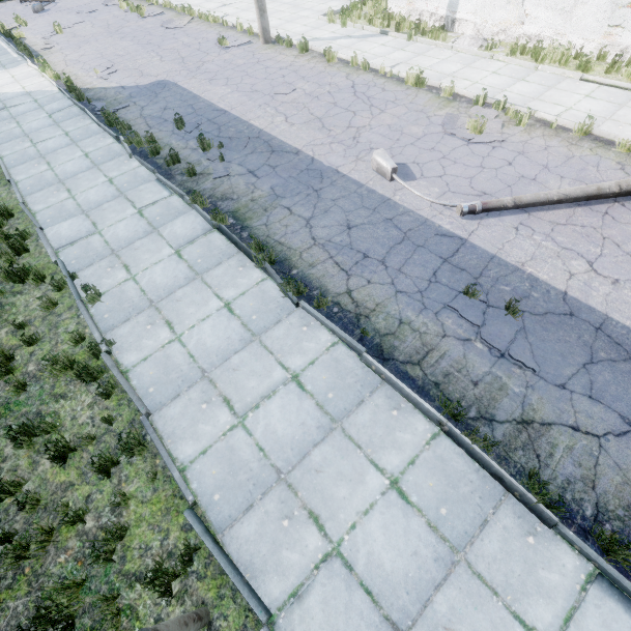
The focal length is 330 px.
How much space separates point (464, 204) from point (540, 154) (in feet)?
10.8

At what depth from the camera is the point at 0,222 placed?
7988 millimetres

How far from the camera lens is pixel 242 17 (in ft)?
57.4

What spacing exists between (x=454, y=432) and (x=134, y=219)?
805 centimetres

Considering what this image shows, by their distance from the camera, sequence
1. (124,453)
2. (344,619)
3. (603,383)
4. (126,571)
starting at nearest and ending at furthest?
(344,619) < (126,571) < (124,453) < (603,383)

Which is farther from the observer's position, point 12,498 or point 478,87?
point 478,87

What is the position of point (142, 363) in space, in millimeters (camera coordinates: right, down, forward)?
(-2890, 793, 5553)

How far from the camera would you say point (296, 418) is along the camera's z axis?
4819 millimetres

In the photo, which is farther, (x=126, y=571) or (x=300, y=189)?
(x=300, y=189)

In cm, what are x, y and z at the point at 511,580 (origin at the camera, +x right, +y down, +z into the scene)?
(212, 287, 361)

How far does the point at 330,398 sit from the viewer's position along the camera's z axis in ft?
16.2

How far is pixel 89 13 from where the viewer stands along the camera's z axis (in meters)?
20.6

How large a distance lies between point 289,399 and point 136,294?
3.82m

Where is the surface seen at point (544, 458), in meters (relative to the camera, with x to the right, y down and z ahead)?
(2.94, 1.83, 4.27)

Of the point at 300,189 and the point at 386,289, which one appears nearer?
the point at 386,289

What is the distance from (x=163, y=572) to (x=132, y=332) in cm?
373

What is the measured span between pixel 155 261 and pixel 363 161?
566 cm

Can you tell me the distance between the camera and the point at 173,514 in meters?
4.23

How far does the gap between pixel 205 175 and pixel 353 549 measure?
28.7 ft

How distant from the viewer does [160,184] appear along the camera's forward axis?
8.64 m

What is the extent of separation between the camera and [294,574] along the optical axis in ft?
12.4

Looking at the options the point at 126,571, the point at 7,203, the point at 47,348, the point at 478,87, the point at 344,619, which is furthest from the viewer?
the point at 478,87

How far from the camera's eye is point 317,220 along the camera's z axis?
7347mm
